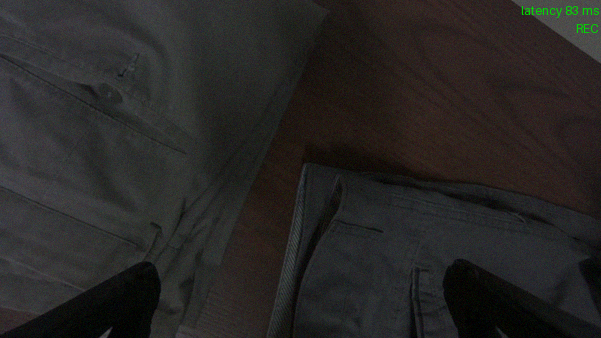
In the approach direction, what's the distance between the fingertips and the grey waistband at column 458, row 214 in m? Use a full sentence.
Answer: The approach depth from the fingertips to the grey waistband at column 458, row 214 is about 0.166 meters.
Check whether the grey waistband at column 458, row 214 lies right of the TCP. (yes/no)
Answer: Yes
